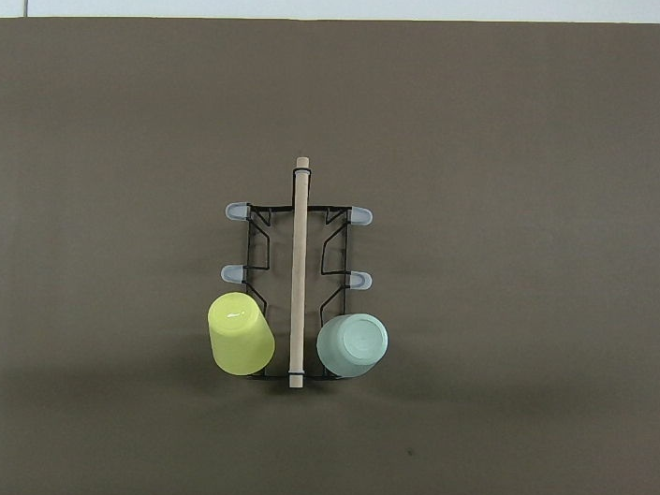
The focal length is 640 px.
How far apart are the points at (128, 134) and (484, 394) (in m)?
0.595
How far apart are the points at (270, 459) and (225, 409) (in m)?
0.088
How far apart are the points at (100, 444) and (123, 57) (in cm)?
52.8
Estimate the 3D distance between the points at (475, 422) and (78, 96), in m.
0.696
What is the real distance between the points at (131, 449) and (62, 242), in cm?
29.3
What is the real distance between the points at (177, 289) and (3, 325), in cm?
23.3
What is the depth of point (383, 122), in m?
0.885
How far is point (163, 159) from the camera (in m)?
0.881
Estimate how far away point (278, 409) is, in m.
0.842
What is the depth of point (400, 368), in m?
0.847
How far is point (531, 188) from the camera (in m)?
0.876
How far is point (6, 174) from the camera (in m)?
0.875
